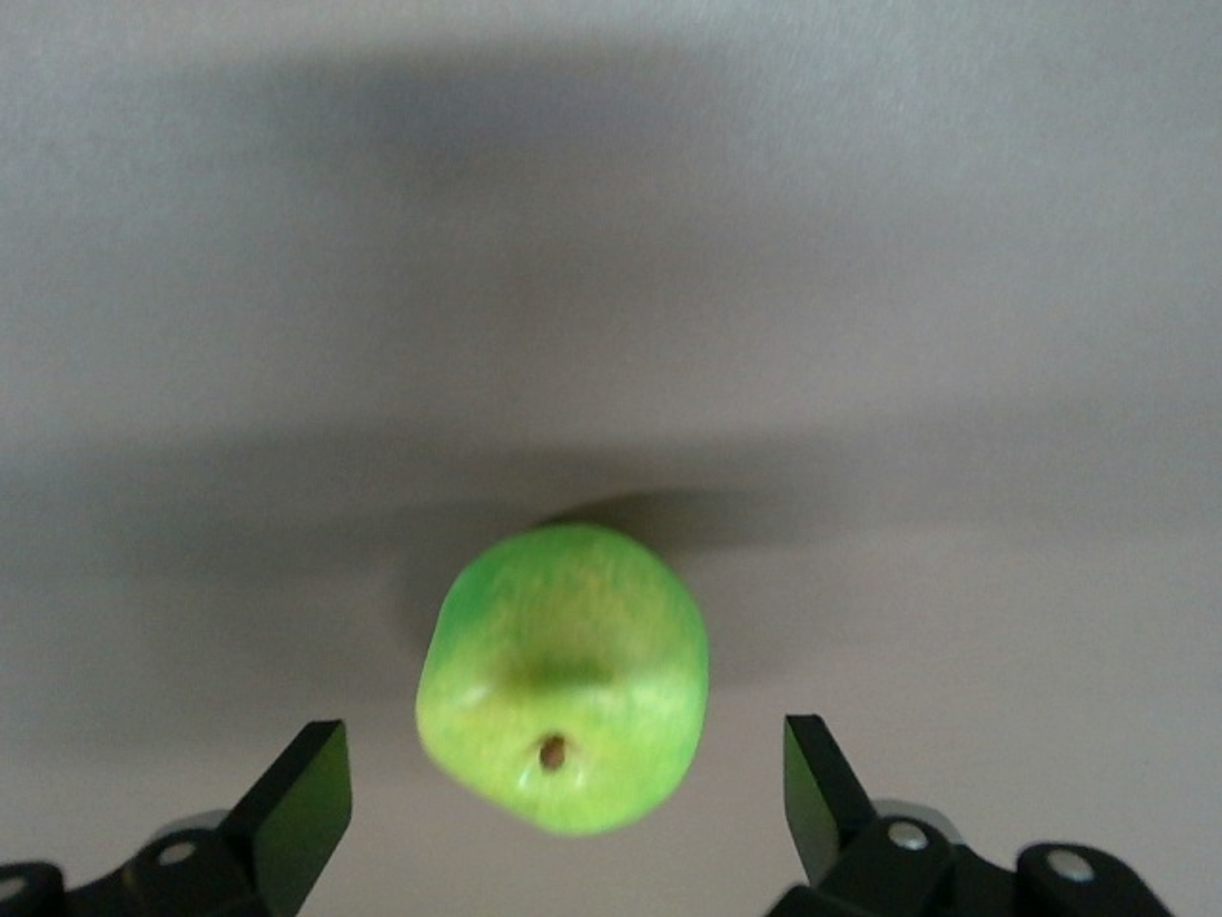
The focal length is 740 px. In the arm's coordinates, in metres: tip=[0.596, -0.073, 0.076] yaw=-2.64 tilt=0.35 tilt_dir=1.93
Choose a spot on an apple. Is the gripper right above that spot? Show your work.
Apple: at (564, 679)
Spot straight below the gripper: (573, 679)
Offset right in the picture ≈ -0.001 m
Offset up in the picture ≈ 0.000 m
Picture right, in the arm's axes = (cos(yaw), sin(yaw)) = (cos(-2.64), sin(-2.64)) = (-0.877, -0.481)
Picture up, in the arm's axes = (-sin(yaw), cos(yaw)) = (0.481, -0.877)
Move = offset right × picture right + offset up × picture up = -0.001 × (-0.877, -0.481) + 0.000 × (0.481, -0.877) = (0.001, 0.000) m
New position = tip + move = (0.596, -0.073) + (0.001, 0.000) = (0.597, -0.073) m
Length of the move = √(0.001² + 0.000²) = 0.001 m
Lined up (within 0.02 m)? 0.001 < 0.02, so yes
